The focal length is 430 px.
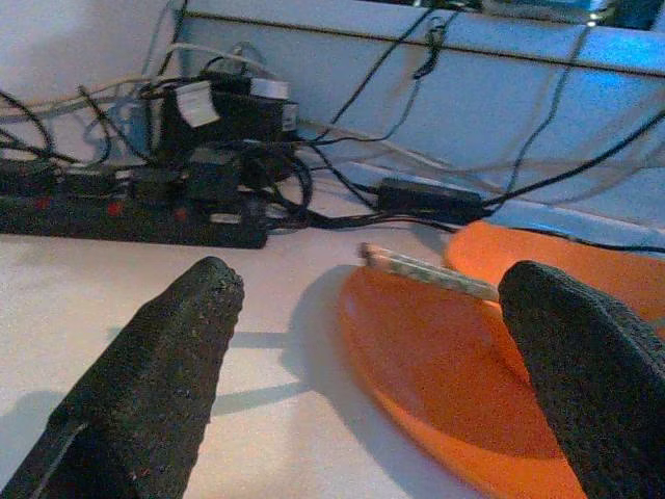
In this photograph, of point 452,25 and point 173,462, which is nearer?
point 173,462

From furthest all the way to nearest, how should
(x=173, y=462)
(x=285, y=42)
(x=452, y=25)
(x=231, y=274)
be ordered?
(x=285, y=42)
(x=452, y=25)
(x=231, y=274)
(x=173, y=462)

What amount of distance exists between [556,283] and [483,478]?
12.3 centimetres

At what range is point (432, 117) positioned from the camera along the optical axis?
52.0cm

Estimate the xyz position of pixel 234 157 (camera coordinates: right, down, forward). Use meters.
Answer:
(-0.088, -0.078, 0.354)

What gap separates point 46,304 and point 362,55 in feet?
1.455

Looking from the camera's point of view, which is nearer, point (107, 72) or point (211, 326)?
point (211, 326)

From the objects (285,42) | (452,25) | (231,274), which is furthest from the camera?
(285,42)

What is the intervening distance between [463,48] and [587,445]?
50.0 cm

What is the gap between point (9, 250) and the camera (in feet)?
0.994

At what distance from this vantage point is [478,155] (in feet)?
1.689

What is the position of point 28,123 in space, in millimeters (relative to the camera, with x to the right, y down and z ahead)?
(-322, -132, 430)

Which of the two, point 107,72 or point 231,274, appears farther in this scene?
point 107,72

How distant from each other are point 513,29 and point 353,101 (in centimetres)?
20.1

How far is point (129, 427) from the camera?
0.185ft

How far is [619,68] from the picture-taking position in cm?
43.4

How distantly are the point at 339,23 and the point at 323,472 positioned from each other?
0.506 m

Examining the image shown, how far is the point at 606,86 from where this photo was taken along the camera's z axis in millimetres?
444

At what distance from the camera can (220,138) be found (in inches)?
19.77

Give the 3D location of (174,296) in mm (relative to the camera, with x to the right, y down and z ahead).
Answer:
(-31, 9, 79)

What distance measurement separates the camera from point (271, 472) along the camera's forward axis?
173 mm

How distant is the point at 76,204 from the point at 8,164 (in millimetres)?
68

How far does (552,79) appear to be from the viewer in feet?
1.506
